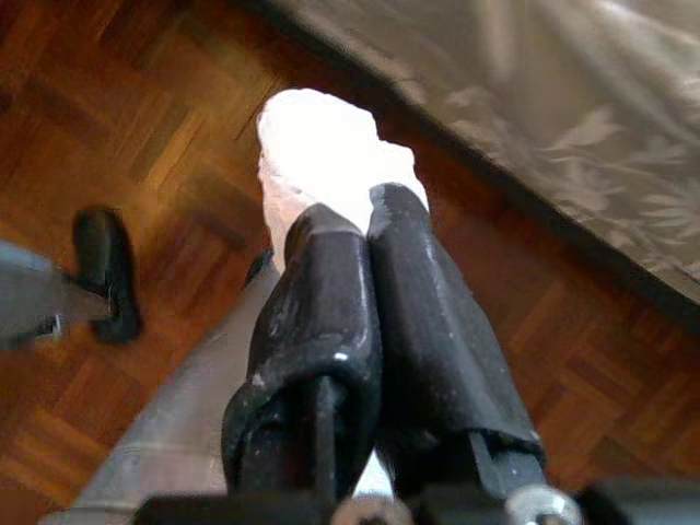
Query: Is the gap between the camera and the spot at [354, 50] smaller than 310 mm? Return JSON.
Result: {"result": false}
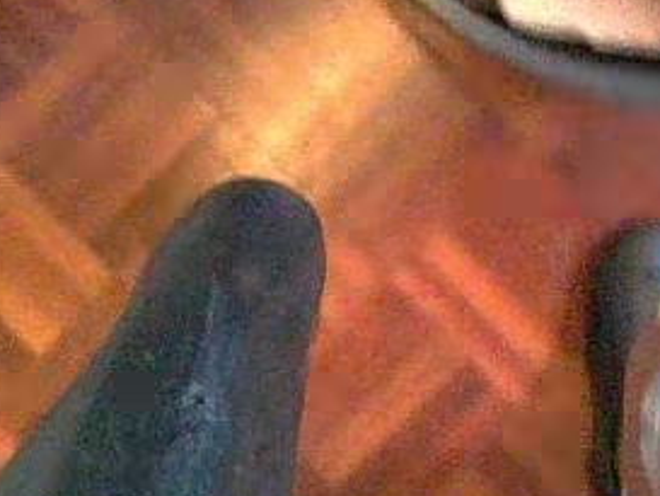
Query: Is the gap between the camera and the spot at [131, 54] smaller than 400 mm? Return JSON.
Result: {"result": false}
